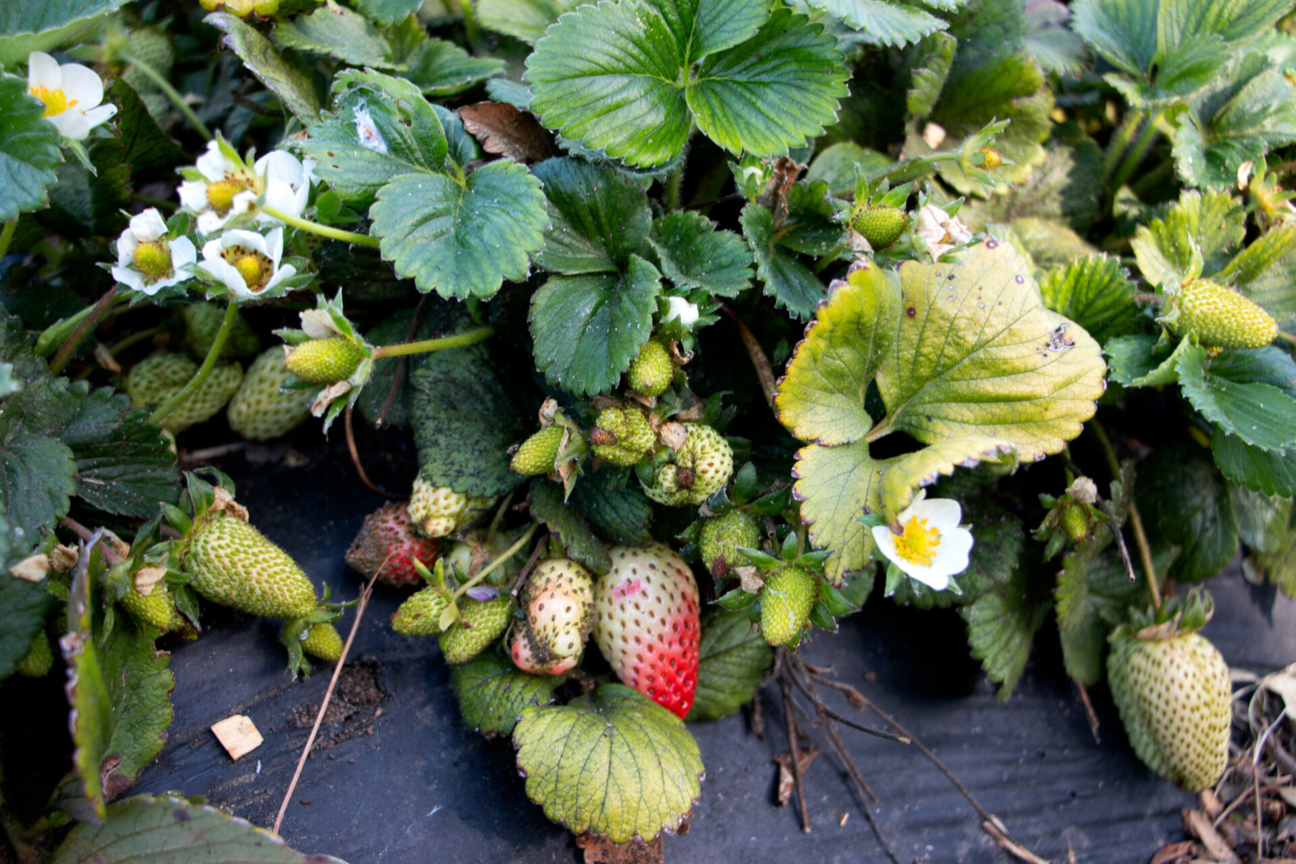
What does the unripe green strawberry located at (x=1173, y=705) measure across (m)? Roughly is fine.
0.03 m

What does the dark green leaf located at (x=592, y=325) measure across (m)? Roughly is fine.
0.04 m

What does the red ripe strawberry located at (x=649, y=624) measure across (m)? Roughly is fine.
0.03 m

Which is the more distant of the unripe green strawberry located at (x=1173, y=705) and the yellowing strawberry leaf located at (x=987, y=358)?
The unripe green strawberry

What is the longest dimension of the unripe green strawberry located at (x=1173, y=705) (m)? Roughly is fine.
0.05 m

